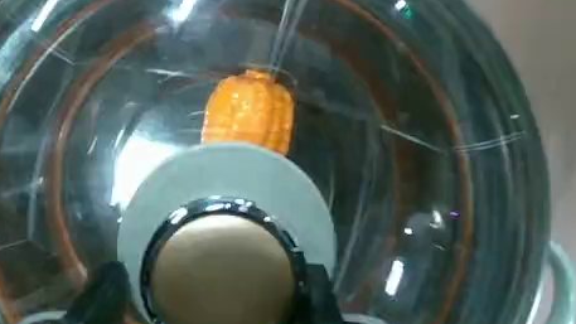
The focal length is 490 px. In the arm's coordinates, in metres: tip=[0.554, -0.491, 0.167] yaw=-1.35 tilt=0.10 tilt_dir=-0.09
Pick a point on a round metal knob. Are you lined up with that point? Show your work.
Round metal knob: pixel (222, 274)
Spot straight below the gripper: (214, 285)
Error right in the image ≈ 0.004 m
Error up in the image ≈ 0.011 m
Image right, in the arm's axes = (cos(yaw), sin(yaw)) = (cos(-1.35), sin(-1.35)) = (0.219, -0.976)
Image up, in the arm's axes = (-sin(yaw), cos(yaw)) = (0.976, 0.219)
Move = error right × image right + error up × image up = 0.004 × (0.219, -0.976) + 0.011 × (0.976, 0.219) = (0.012, -0.001) m
Goal = tip + move = (0.554, -0.491) + (0.012, -0.001) = (0.566, -0.492) m
Distance to move = √(0.012² + (-0.001)²) = 0.012 m
Lined up (within 0.02 m)? 0.012 < 0.02, so yes
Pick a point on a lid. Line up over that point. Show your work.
Lid: pixel (217, 85)
Spot straight below the gripper: (214, 285)
Error right in the image ≈ 0.000 m
Error up in the image ≈ 0.067 m
Image right, in the arm's axes = (cos(yaw), sin(yaw)) = (cos(-1.35), sin(-1.35)) = (0.219, -0.976)
Image up, in the arm's axes = (-sin(yaw), cos(yaw)) = (0.976, 0.219)
Move = error right × image right + error up × image up = 0.000 × (0.219, -0.976) + 0.067 × (0.976, 0.219) = (0.065, 0.015) m
Goal = tip + move = (0.554, -0.491) + (0.065, 0.015) = (0.619, -0.476) m
Distance to move = √(0.065² + 0.015²) = 0.067 m
Lined up before moving (within 0.02 m)? 0.067 ≥ 0.02, so no
